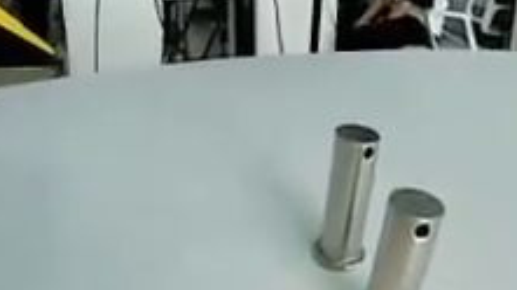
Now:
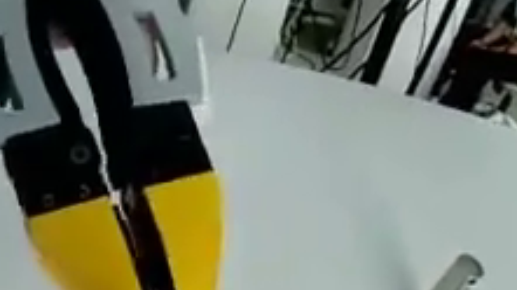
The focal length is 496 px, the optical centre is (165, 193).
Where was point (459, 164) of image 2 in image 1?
[346, 93]
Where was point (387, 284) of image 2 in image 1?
[282, 219]
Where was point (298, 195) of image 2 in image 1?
[145, 171]
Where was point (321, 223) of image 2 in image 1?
[178, 189]
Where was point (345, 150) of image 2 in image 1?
[200, 118]
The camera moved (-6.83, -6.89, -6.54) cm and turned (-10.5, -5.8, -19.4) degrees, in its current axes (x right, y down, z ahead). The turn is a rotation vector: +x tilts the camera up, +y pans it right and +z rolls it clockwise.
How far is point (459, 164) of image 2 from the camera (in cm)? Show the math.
Match in image 1: (346, 93)
Lens distortion: too large to triangulate
Depth by eye: about 46.0 cm
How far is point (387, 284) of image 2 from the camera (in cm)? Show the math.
Match in image 1: (282, 219)
Lens distortion: too large to triangulate
Depth by eye: about 31.6 cm
